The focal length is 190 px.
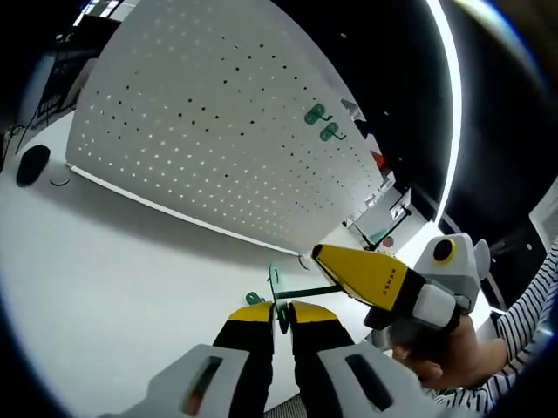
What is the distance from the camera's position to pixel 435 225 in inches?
157.07

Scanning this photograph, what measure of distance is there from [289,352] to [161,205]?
36.7 centimetres

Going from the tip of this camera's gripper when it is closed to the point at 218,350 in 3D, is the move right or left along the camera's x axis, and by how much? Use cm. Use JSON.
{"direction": "left", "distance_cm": 2.1}

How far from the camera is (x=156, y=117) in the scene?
200 mm

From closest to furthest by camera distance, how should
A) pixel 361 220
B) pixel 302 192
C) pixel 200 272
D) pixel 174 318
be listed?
pixel 174 318 < pixel 200 272 < pixel 302 192 < pixel 361 220

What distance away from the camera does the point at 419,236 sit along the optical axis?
165.71 inches

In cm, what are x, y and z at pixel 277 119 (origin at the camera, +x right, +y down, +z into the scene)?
(-0.5, -15.8, 28.0)

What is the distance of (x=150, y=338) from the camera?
14.1cm

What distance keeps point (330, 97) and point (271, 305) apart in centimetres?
33.3

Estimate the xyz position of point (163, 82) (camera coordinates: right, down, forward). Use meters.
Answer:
(-0.165, -0.186, 0.168)

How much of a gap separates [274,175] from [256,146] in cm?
7.5

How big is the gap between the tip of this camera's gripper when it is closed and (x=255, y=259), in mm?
316

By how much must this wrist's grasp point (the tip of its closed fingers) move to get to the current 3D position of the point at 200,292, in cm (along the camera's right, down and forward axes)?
(-12.5, 7.2, 12.9)

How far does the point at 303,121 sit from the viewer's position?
29.7 centimetres

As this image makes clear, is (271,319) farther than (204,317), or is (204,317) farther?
(204,317)

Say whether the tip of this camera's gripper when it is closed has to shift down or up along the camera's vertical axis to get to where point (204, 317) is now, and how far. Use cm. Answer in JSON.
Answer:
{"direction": "down", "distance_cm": 10.1}

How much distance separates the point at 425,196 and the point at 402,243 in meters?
1.505

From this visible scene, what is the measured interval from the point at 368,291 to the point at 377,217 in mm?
5257

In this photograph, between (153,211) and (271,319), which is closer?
(271,319)

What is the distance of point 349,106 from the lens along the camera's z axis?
2471mm

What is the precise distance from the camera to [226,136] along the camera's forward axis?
0.880 feet

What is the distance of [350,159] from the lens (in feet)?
1.312

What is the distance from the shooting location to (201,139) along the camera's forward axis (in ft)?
0.840

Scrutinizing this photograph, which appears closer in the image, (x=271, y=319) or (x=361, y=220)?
(x=271, y=319)

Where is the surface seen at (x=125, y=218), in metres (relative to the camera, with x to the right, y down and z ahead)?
(-0.259, 0.006, 0.226)

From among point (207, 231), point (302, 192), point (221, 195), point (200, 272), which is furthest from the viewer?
point (302, 192)

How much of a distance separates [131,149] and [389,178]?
514.2cm
